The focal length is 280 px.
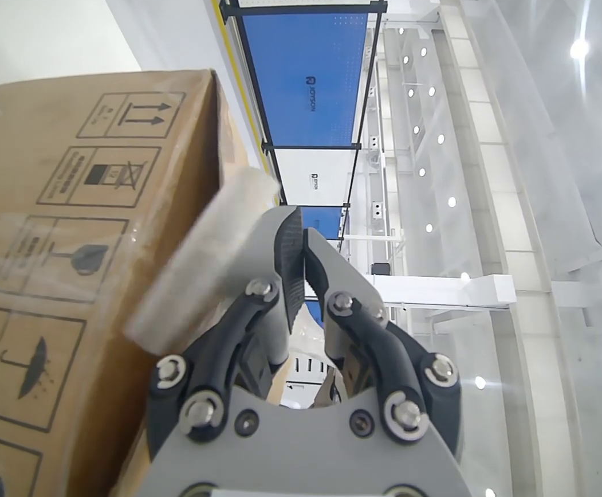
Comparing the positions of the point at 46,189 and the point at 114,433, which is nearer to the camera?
the point at 114,433

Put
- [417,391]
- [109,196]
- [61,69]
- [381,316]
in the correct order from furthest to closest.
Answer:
[61,69] > [109,196] > [381,316] > [417,391]

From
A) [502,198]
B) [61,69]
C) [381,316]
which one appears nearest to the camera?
[381,316]

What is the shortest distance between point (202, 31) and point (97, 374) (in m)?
2.167

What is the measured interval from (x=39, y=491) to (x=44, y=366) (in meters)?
0.034

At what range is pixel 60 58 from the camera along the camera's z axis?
0.209m

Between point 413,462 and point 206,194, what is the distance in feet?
0.443

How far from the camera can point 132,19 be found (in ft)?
3.351

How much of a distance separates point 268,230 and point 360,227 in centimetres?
619.6

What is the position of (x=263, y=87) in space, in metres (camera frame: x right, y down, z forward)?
(-0.353, -1.501, 2.441)

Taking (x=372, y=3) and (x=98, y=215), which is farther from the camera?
(x=372, y=3)

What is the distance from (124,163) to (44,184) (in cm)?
3.7

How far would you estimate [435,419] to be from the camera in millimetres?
63

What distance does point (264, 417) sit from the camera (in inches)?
2.49

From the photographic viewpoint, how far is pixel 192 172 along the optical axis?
0.423 ft

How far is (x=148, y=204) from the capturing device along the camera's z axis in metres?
0.107

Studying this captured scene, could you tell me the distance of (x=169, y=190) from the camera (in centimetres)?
11.4

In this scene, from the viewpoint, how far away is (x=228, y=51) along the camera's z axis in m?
2.030

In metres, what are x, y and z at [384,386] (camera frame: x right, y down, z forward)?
(0.020, 0.033, 0.067)

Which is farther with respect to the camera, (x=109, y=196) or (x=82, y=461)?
(x=109, y=196)

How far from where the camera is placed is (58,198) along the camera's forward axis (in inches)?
4.41

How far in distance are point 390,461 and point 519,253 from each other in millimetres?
4887

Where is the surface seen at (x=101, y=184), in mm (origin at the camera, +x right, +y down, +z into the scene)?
(-85, -27, 113)
